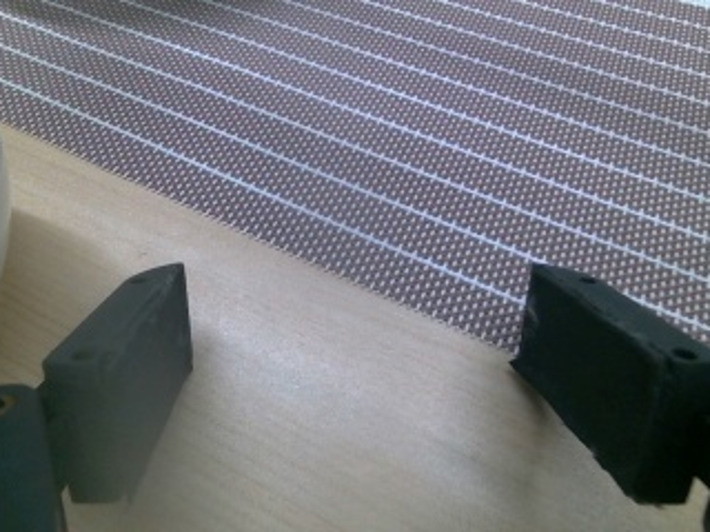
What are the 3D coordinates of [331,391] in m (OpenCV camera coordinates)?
(-0.005, 0.026, 0.102)

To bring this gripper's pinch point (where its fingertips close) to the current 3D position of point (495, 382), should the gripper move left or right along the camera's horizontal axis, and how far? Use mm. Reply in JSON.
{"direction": "right", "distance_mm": 31}

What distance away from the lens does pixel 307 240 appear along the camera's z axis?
119 mm

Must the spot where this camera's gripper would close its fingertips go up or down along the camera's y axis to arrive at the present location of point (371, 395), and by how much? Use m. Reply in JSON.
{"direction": "down", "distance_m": 0.021}

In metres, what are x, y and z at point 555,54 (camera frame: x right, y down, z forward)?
(0.064, -0.068, 0.160)

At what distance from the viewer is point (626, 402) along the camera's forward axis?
7.0 centimetres

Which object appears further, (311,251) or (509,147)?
(509,147)

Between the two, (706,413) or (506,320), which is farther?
(506,320)

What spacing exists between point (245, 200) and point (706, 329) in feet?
0.369

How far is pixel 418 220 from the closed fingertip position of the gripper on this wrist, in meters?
0.027

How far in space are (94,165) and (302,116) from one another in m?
0.060

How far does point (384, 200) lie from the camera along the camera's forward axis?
0.415ft

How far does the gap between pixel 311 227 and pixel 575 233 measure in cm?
6.6

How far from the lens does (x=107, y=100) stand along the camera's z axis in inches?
5.45

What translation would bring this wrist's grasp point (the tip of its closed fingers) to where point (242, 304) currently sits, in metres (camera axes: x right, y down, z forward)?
(-0.025, 0.003, -0.003)

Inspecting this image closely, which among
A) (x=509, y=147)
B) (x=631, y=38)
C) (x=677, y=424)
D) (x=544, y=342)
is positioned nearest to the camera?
(x=677, y=424)

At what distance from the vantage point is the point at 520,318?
0.113 m

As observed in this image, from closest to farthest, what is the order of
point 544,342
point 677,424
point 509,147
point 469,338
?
point 677,424
point 544,342
point 469,338
point 509,147

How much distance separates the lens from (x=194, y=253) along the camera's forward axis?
0.115 meters

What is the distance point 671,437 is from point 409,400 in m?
0.047

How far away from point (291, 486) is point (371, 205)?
69mm

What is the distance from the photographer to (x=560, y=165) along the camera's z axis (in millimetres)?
137

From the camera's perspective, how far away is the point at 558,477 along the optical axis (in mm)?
97

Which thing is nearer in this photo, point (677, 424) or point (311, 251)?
point (677, 424)

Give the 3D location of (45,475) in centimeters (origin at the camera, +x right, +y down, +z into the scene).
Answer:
(-3.2, 2.1, 4.6)

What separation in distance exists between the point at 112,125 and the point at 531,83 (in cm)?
12.7

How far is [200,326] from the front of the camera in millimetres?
107
